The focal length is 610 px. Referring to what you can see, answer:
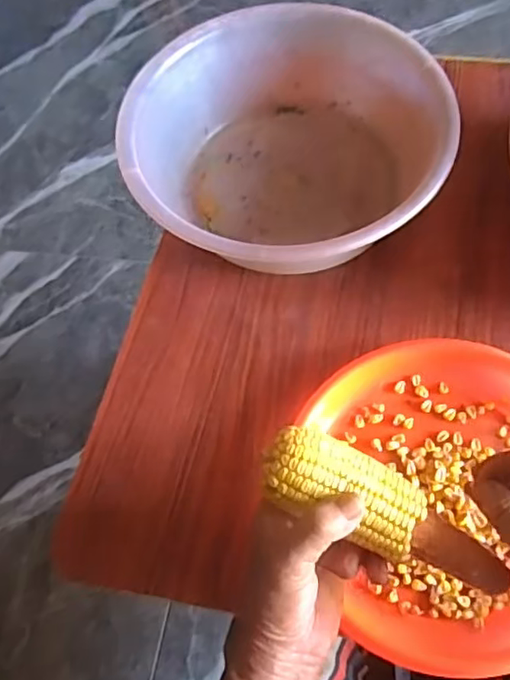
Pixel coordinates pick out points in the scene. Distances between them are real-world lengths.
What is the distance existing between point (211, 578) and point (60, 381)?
72.1 cm

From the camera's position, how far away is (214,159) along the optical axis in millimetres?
635

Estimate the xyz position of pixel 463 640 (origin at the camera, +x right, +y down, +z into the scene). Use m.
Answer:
(0.141, 0.203, 0.392)

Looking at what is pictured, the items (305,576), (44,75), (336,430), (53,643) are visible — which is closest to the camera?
(305,576)

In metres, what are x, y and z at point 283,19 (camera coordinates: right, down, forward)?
(0.030, -0.305, 0.601)

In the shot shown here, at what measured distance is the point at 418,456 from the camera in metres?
0.46

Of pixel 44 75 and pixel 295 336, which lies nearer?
pixel 295 336

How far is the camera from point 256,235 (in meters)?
0.58

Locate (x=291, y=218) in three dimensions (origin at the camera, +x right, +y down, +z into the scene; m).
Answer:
(0.037, -0.115, 0.593)

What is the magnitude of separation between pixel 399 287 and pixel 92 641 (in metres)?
0.70

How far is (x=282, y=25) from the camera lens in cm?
60.5

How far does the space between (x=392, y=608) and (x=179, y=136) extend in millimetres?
462

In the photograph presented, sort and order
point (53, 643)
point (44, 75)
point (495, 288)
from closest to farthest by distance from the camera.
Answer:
point (495, 288), point (53, 643), point (44, 75)

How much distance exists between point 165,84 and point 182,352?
25.3 centimetres

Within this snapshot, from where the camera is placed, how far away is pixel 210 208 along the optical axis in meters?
0.60

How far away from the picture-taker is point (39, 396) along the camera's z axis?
1082 mm

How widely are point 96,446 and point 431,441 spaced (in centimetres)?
26.9

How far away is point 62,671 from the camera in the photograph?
34.40 inches

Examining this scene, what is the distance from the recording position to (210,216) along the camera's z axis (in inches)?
23.60

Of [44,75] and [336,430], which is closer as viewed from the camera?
[336,430]

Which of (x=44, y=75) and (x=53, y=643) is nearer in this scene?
(x=53, y=643)

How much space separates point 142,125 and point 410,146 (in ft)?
0.84

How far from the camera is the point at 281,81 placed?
0.64m
